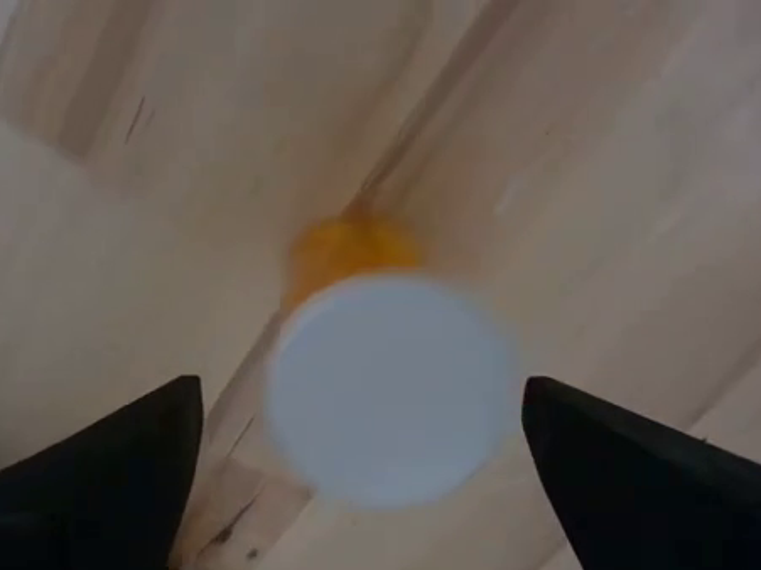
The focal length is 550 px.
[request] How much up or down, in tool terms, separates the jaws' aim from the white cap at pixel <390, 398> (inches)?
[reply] 0.3 up
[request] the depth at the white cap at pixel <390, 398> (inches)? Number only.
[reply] 3.7
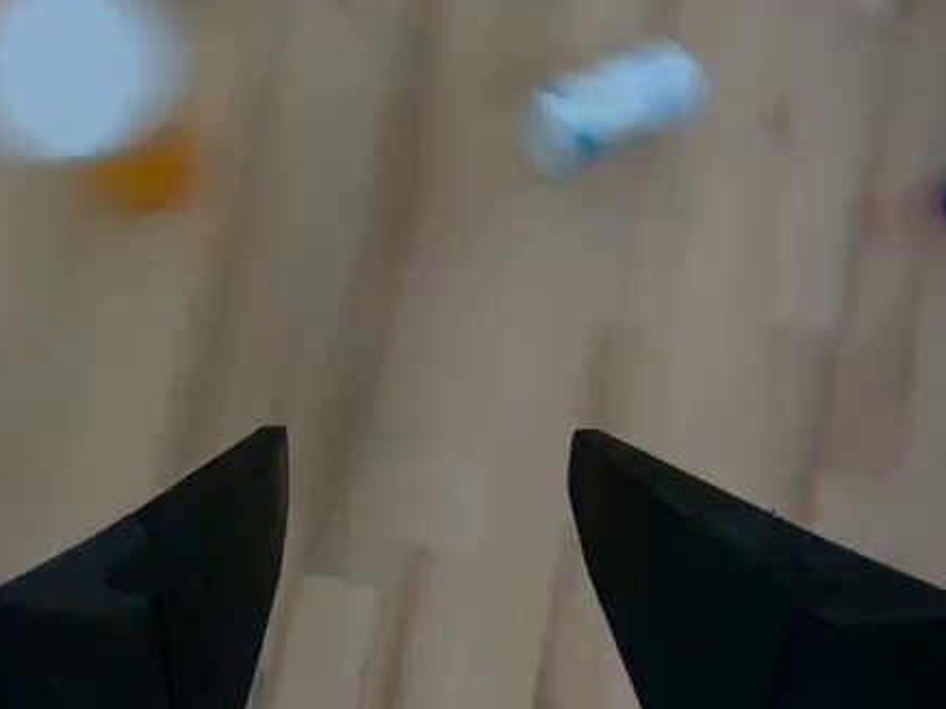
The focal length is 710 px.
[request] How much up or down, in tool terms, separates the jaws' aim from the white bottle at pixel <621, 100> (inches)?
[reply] 2.0 up
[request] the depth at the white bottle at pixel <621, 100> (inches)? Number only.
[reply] 13.5
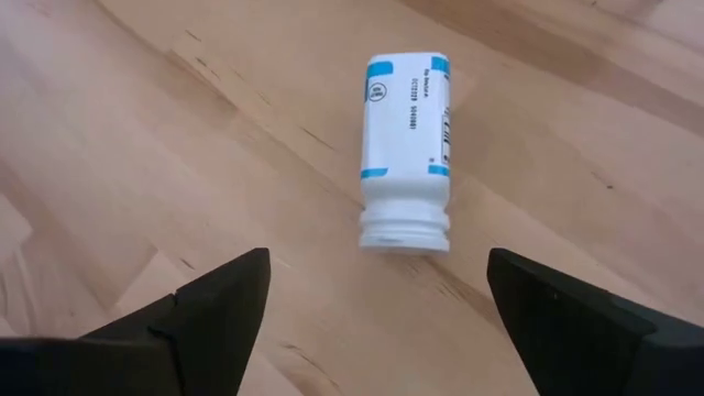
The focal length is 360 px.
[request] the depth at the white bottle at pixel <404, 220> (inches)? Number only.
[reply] 5.5
